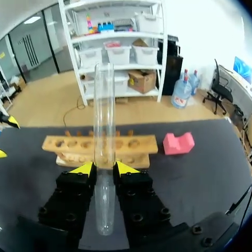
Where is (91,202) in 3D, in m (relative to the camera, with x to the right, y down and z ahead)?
(-0.068, 0.170, 0.194)

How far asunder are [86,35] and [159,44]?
1.073 meters

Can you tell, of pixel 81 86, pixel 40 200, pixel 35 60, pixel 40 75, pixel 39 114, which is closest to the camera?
pixel 40 200

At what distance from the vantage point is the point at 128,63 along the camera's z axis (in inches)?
47.07

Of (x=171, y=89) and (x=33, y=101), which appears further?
(x=33, y=101)

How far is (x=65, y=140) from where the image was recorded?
206 millimetres

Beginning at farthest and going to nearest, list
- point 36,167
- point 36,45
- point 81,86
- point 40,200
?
1. point 36,45
2. point 81,86
3. point 36,167
4. point 40,200

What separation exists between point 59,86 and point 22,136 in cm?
237.4

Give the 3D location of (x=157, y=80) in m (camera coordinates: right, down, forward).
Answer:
(0.507, -0.691, 1.556)

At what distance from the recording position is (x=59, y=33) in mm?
1743

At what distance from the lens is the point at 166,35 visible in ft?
2.992

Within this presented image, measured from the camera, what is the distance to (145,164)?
0.252m

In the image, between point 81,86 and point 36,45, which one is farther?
point 36,45

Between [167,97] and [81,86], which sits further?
[167,97]

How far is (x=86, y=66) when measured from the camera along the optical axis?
115.8 cm

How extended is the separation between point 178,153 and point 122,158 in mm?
157

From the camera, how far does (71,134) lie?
318 mm

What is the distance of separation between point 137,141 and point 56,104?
197.8 cm

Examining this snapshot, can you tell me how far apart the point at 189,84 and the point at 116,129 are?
1.507 meters

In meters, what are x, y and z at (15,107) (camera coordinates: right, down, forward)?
(-2.673, -0.461, 1.688)

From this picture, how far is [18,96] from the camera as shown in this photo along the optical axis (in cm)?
200.8

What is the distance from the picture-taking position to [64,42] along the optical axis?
78.84 inches

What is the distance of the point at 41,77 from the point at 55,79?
87.5 centimetres
